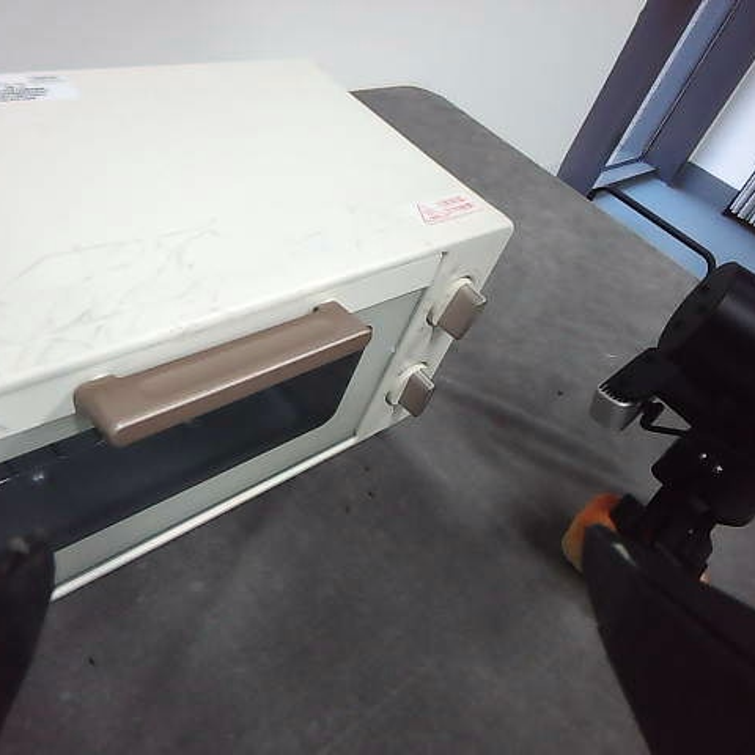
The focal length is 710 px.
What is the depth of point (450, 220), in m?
0.41
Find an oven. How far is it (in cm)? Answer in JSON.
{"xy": [121, 236], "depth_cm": 31.4}
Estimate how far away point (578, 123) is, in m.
1.75
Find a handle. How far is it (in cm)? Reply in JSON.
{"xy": [222, 373], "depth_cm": 29.0}
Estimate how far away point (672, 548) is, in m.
0.44
